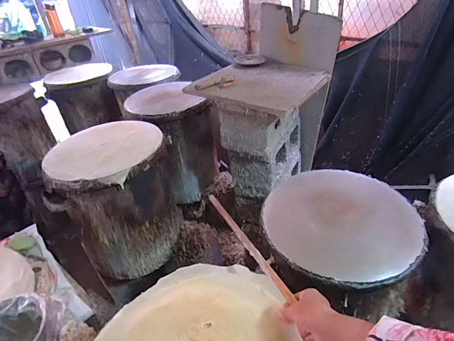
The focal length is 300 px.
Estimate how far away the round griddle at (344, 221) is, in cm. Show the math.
Opposite edges: (262, 228), (425, 228)
Actual size ≈ 40.4 cm
Apparent size = 425 − 262 = 163 px
Distance = focal length × actual size ÷ apparent size = 300 × 40.4 ÷ 163 = 74.4 cm
